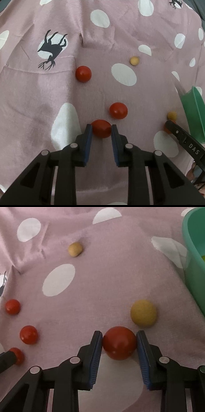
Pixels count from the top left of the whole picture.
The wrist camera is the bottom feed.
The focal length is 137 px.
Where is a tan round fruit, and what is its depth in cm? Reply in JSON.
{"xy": [143, 313], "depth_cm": 12.9}
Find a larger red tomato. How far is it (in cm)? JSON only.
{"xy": [119, 342], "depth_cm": 10.6}
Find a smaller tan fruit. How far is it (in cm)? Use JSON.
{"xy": [75, 249], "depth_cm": 22.8}
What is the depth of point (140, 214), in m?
0.264
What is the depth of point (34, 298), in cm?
21.0
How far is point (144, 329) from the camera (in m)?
0.136
